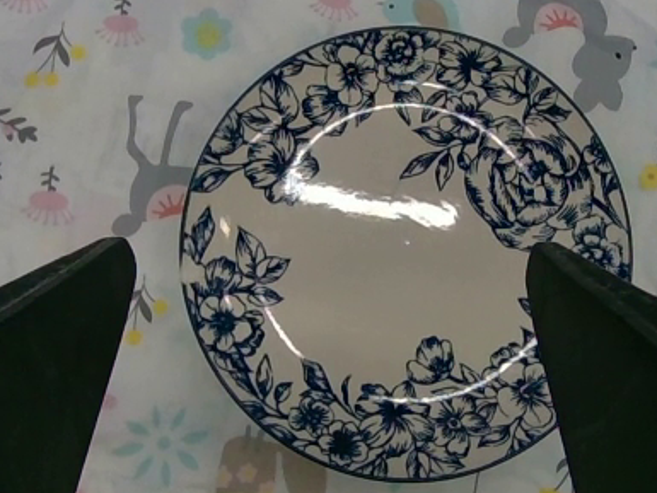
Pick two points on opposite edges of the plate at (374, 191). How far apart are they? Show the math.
True size ≈ 21.3 cm
Edges: (298, 453), (496, 48)
Size in pixels = √((496 − 298)² + (453 − 48)²) = 451 px
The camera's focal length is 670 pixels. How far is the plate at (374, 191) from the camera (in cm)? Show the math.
Distance from the camera = focal length × true size / size in pixels = 670 × 21.3 / 451 = 31.6 cm
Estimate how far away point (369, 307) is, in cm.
32.5
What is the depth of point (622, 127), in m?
0.35
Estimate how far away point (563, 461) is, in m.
0.32
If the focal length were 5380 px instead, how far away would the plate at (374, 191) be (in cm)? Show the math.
Distance from the camera = focal length × true size / size in pixels = 5380 × 21.3 / 451 = 254.1 cm
